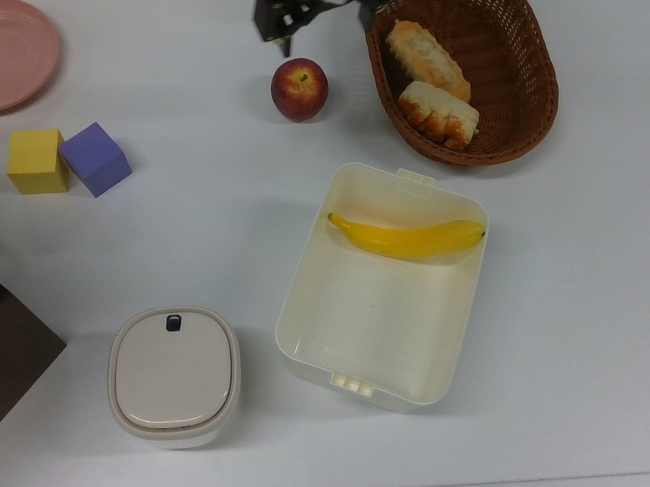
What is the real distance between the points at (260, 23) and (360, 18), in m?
0.125
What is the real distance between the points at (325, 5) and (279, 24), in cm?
5.3
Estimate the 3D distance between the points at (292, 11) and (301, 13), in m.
0.009
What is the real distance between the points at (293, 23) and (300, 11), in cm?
1.4
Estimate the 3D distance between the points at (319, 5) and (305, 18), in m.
0.022
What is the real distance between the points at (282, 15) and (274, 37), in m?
0.025
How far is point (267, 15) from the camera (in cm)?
62.5
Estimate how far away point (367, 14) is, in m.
0.698
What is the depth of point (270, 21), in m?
0.634
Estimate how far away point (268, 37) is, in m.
0.655
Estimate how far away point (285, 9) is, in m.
0.662
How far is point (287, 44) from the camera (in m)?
0.684
